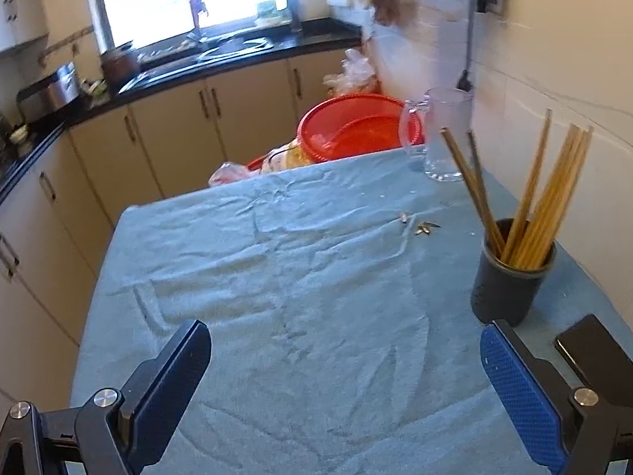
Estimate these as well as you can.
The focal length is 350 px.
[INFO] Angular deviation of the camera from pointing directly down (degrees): 49
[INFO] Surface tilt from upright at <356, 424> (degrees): 90
